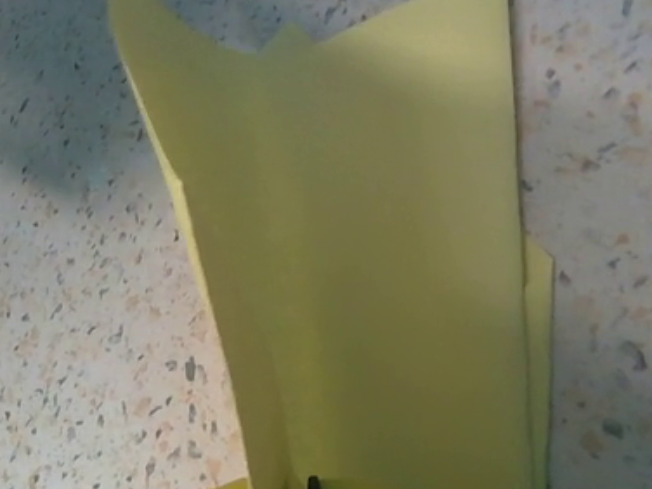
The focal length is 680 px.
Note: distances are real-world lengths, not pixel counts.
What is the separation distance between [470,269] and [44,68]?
0.590ft

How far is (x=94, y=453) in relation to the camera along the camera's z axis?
147 mm

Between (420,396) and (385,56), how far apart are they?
7.0 centimetres

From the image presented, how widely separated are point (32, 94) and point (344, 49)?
132mm

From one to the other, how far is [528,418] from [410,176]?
0.158 feet

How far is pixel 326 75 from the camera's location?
14.8 cm

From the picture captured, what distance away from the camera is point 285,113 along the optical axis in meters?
0.15

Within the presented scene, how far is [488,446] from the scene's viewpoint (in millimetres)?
101

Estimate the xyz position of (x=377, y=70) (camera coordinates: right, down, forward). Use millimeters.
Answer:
(10, -36, 141)

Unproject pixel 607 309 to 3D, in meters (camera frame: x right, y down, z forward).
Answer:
(0.041, 0.010, 0.101)

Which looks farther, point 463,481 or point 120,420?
point 120,420

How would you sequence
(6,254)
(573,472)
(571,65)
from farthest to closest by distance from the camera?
(6,254) > (571,65) > (573,472)

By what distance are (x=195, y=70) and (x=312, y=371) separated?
9.0cm

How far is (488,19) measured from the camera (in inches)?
5.15

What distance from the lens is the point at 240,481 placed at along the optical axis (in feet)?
0.28

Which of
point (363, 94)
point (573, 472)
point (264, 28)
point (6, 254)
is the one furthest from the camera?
point (6, 254)

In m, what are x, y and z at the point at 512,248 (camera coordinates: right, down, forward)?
(0.030, 0.001, 0.111)

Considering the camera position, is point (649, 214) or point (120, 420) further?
point (120, 420)

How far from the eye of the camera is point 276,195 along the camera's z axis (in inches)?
5.60

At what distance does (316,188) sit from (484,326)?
0.05 meters

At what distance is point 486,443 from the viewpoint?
0.333 feet

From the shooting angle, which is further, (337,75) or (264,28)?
(264,28)

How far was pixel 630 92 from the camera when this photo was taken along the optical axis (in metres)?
0.11
